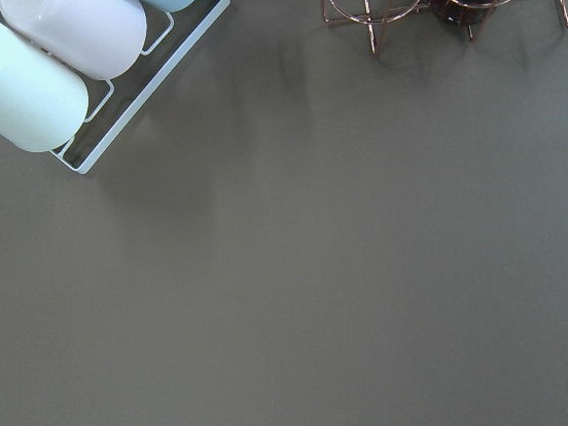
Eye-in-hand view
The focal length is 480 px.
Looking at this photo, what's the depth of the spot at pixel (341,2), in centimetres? It's about 46.9 cm away.
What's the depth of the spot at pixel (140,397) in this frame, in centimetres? It's roughly 41.9 cm from the lens.
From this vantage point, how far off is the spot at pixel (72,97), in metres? I'd say 0.367 m.
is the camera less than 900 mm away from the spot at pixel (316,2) Yes
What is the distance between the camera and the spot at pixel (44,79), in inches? I'd say 13.6 in.
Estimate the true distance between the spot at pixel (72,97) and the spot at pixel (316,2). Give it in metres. Looks like 0.249 m.
